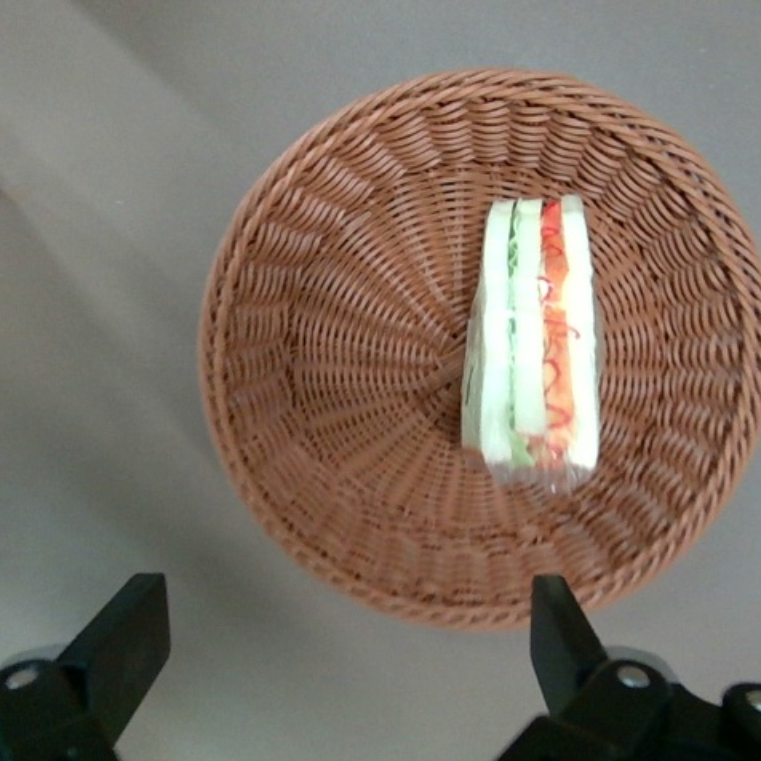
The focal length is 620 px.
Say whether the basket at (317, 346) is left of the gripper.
yes
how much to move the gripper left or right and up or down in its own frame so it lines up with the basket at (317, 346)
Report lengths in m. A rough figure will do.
left 0.04, up 0.04
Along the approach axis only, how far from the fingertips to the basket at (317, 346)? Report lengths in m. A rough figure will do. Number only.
0.21
